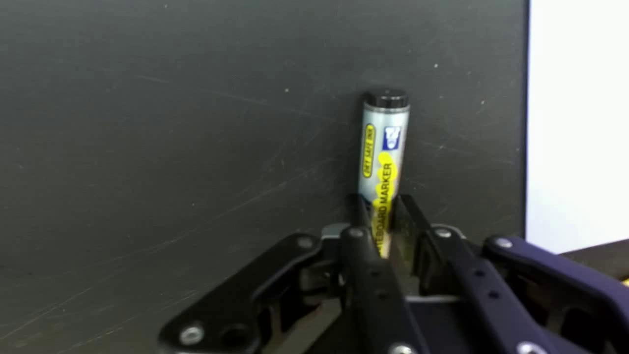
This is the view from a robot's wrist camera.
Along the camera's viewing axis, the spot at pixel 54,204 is 17.3cm out.
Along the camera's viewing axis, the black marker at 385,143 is 15.3cm out.
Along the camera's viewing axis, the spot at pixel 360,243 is 11.9cm out.
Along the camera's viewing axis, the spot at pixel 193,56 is 14.9cm out.
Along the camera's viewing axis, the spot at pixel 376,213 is 16.7cm out.
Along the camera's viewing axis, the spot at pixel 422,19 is 14.8cm out.
